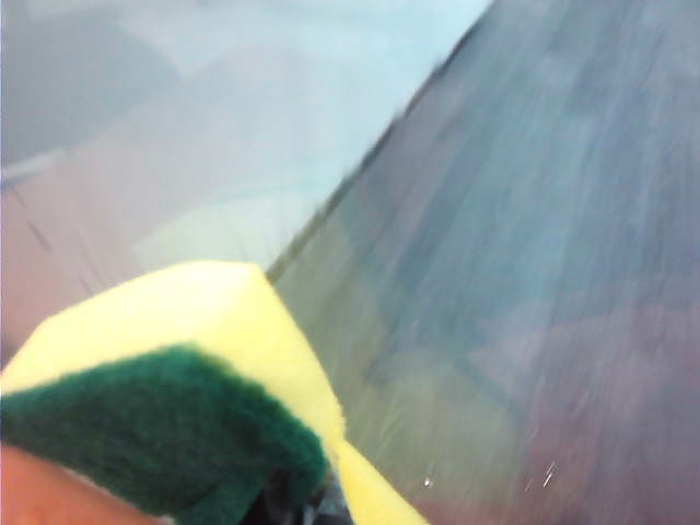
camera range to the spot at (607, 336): 1.16 metres
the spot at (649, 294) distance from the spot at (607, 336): 0.19 metres
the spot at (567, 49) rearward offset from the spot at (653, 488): 1.27 metres
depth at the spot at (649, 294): 1.24 metres
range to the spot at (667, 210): 1.45 metres
